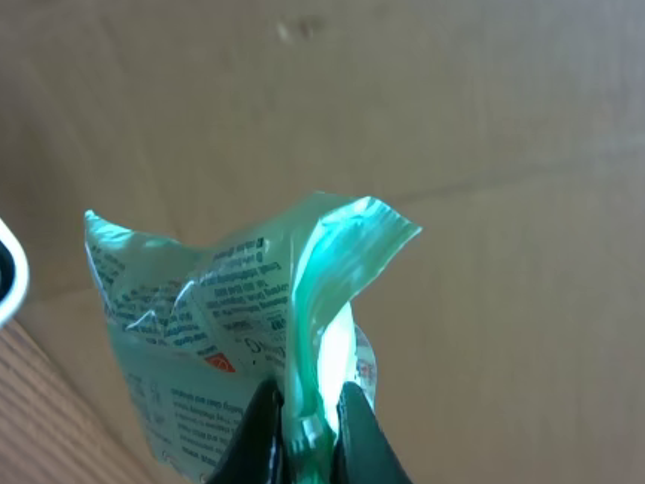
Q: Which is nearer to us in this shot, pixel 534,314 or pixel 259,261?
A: pixel 259,261
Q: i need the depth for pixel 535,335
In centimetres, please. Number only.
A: 30.6
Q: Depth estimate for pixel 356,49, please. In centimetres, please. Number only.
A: 21.7
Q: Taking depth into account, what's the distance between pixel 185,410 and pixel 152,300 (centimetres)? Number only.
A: 2.8
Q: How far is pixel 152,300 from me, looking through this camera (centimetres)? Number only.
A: 11.6
